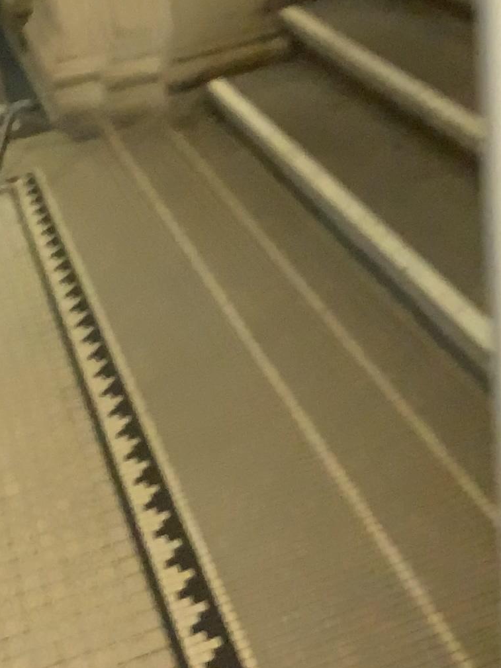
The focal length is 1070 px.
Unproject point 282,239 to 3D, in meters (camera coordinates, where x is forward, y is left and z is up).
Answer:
(2.89, -0.09, 0.25)

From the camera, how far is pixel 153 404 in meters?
2.36

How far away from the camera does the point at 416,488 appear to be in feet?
6.69

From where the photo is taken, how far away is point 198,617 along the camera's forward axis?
1.85 meters

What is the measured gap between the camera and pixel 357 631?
5.86ft

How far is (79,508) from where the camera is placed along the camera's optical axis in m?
2.12

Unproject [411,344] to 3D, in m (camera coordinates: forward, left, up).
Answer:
(2.43, -0.36, -0.02)

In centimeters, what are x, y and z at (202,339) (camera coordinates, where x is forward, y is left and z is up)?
(255, 11, -1)

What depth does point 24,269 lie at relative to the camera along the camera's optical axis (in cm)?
296

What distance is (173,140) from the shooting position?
357 centimetres

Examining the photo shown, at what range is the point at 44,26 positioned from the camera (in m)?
3.72

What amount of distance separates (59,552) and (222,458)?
38 cm

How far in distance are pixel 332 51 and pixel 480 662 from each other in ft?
6.94

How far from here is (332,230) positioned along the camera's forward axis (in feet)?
9.17
